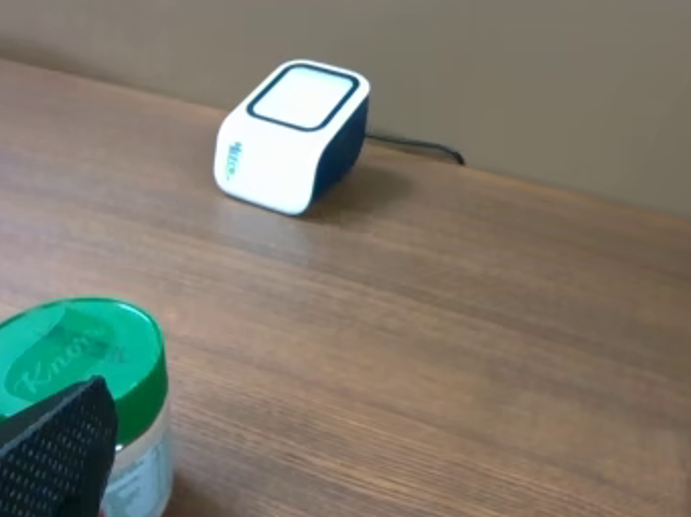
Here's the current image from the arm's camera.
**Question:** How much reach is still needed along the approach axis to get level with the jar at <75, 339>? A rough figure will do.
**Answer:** Around 13cm

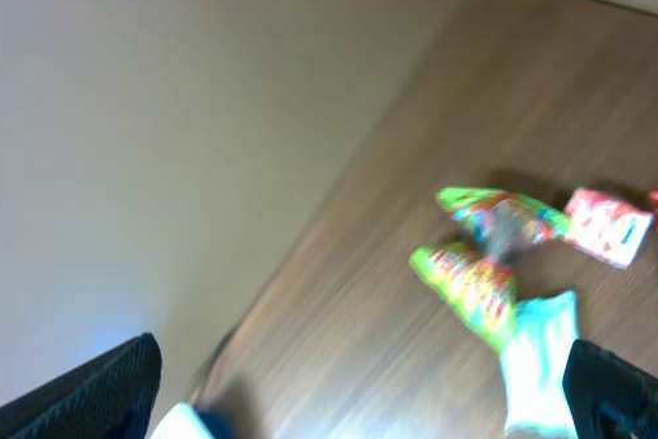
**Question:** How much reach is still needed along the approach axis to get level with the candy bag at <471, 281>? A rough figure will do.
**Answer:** Around 30cm

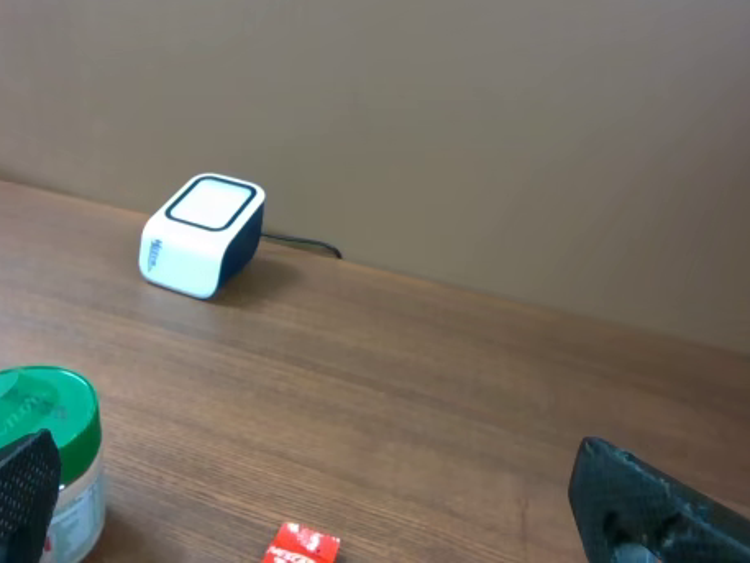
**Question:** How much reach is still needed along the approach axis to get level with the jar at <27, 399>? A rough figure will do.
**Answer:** Around 13cm

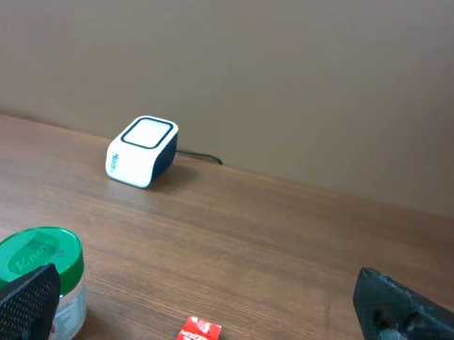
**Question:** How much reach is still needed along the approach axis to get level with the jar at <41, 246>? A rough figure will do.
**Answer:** Around 13cm

